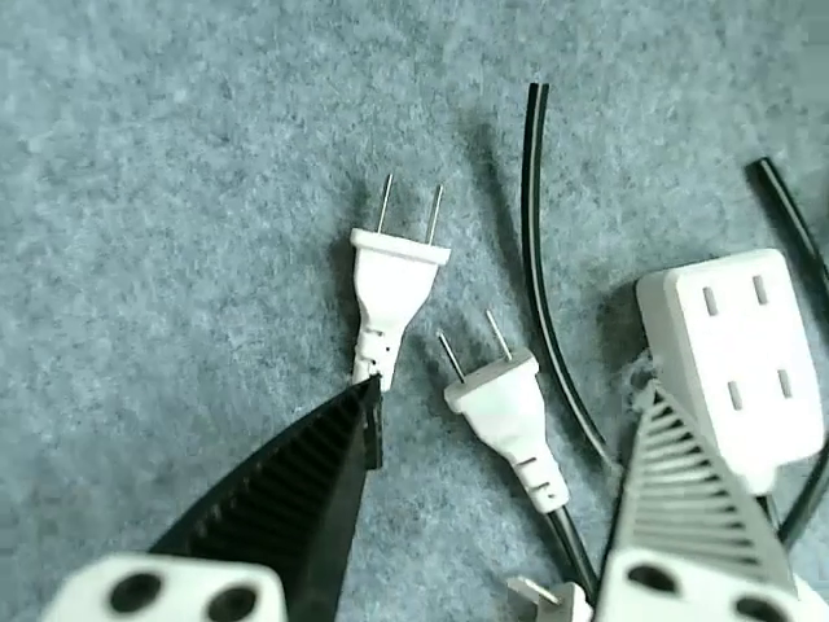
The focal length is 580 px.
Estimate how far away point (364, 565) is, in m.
0.15
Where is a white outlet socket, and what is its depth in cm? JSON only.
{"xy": [736, 359], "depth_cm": 12.9}
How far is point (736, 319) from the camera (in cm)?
12.9
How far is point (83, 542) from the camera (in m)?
0.15
